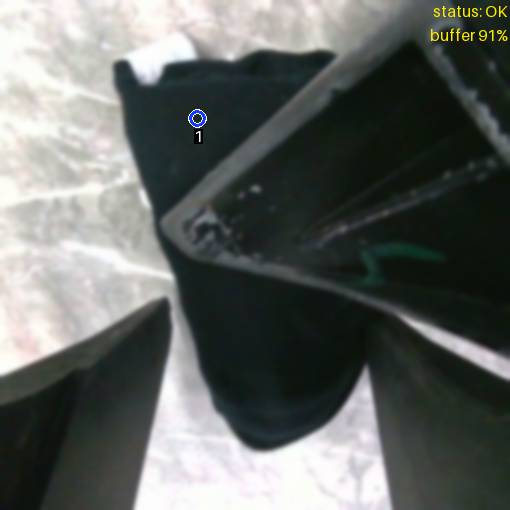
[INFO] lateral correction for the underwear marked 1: left
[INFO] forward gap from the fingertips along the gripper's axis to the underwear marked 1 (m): 0.01
